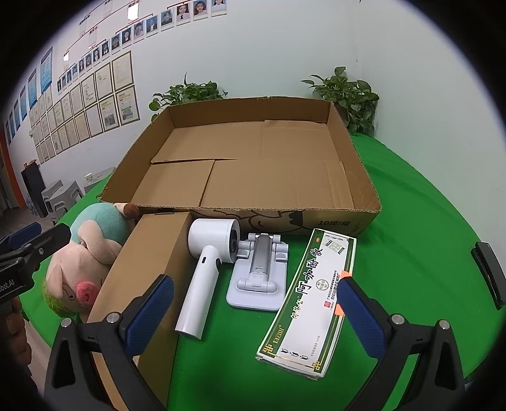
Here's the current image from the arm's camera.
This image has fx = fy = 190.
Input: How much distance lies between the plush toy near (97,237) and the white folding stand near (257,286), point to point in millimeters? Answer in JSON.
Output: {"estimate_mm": 218}
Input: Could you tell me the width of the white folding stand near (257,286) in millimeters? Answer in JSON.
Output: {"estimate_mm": 65}
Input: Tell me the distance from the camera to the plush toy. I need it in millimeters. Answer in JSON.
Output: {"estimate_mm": 195}
